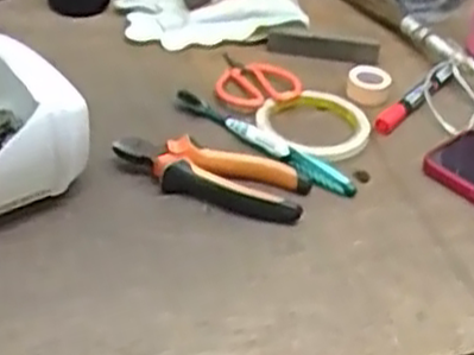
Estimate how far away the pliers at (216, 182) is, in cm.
64.3
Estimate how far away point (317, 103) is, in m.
0.715
